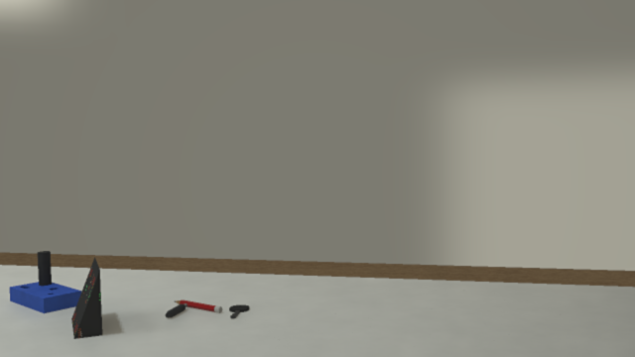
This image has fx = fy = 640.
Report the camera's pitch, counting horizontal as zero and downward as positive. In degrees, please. 4
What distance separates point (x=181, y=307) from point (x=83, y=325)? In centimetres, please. 13.5
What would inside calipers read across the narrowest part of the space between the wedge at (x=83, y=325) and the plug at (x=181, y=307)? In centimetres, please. 7.9
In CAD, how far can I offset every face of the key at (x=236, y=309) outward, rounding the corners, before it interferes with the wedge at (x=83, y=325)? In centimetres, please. 15.6
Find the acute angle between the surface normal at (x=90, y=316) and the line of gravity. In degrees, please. 90
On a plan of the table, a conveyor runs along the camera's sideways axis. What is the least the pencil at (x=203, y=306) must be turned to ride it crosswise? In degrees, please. 55
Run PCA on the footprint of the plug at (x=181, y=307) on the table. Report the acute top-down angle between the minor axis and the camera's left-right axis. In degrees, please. 15
